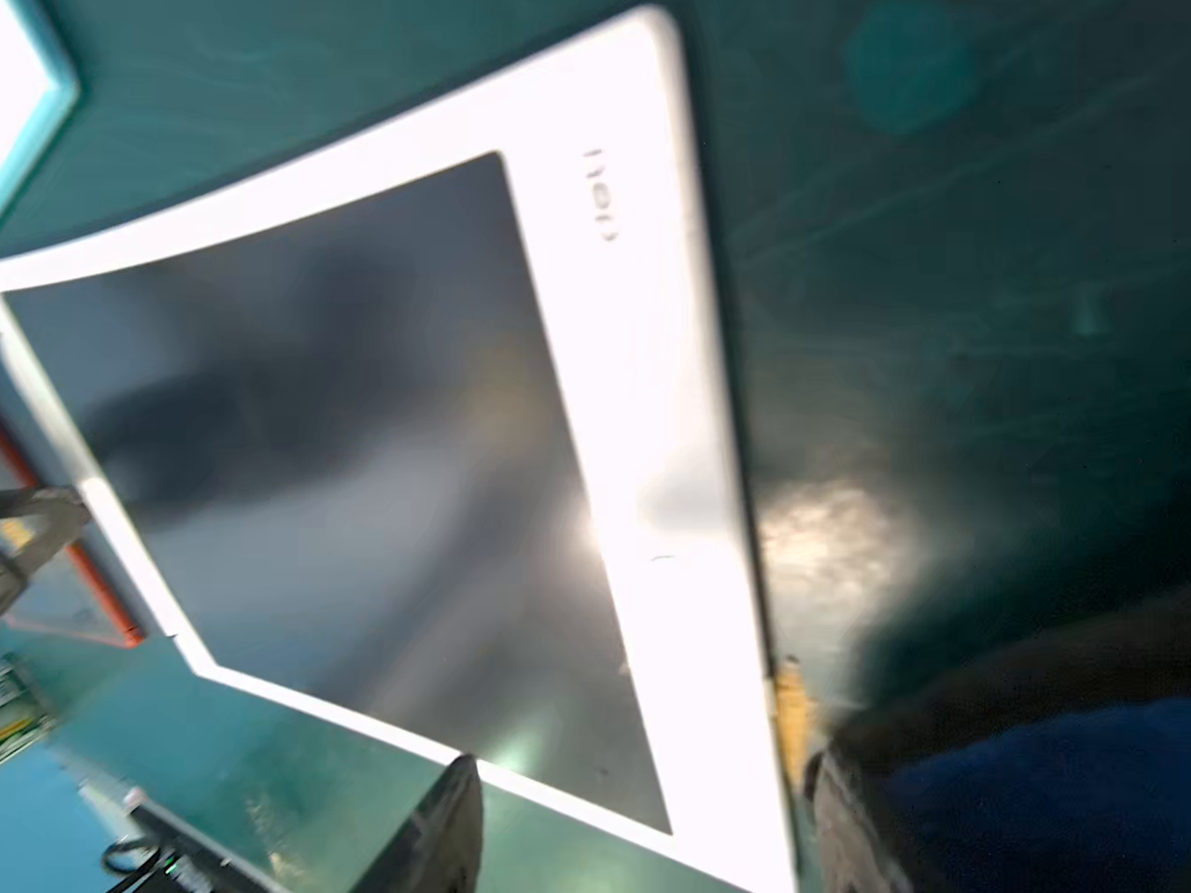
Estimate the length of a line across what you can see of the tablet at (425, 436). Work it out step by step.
True size ≈ 16.0 cm
Edges: (316, 151), (572, 816)
Apparent size = √((572 - 316)² + (816 - 151)²) = 713 px
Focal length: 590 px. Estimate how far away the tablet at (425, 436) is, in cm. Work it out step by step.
Distance = focal length × true size / apparent size = 590 × 16.0 / 713 = 13.2 cm
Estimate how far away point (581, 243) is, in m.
0.090
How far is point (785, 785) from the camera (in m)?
0.122
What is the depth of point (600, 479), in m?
0.108
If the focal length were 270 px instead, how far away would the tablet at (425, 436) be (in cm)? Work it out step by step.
Distance = focal length × true size / apparent size = 270 × 16.0 / 713 = 6.1 cm
